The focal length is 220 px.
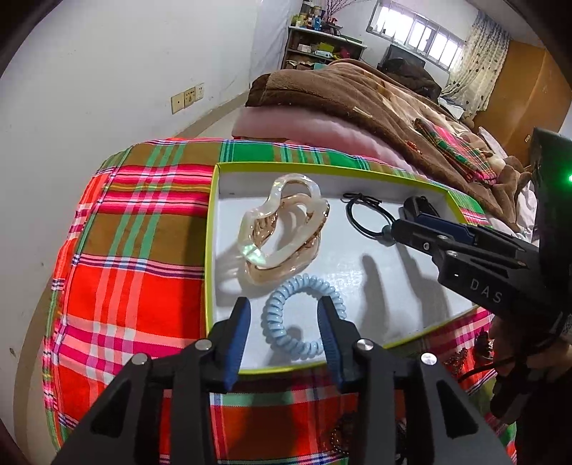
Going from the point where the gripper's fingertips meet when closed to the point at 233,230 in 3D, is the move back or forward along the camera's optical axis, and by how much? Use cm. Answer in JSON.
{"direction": "forward", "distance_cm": 3.9}

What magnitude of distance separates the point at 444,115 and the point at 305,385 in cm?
185.0

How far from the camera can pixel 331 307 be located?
101mm

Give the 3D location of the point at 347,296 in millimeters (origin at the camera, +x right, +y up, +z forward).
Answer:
(48, -38, 156)

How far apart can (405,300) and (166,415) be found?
0.197 meters

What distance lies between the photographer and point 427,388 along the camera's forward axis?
47 mm

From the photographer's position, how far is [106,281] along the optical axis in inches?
4.78

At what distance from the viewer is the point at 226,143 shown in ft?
0.739

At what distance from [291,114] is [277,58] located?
186.4cm

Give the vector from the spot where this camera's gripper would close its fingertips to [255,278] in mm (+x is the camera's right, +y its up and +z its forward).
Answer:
(-17, 14, 9)

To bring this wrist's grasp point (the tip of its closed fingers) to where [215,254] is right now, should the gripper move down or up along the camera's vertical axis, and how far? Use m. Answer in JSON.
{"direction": "up", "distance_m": 0.028}

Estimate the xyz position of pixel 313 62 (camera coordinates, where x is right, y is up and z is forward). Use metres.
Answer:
(0.300, 1.791, 1.575)

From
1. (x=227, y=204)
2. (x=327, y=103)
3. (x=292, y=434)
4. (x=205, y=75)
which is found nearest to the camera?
(x=292, y=434)

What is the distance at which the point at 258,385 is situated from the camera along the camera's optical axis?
0.112 m

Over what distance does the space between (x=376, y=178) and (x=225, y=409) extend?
234mm

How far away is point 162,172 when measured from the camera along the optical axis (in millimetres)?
189

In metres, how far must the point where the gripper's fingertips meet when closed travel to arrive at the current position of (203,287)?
0.055

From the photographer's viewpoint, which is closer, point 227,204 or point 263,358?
point 263,358

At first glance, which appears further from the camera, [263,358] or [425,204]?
[425,204]

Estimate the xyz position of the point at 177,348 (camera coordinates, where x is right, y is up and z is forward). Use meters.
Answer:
(-0.064, -0.063, 0.114)

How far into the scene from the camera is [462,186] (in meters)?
0.378

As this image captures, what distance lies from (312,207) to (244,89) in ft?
5.344

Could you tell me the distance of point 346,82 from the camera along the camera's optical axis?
427 millimetres

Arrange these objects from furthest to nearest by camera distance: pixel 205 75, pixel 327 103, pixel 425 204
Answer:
1. pixel 205 75
2. pixel 327 103
3. pixel 425 204

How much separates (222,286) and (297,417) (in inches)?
3.96

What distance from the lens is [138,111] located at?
1.976ft

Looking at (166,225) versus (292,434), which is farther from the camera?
(166,225)
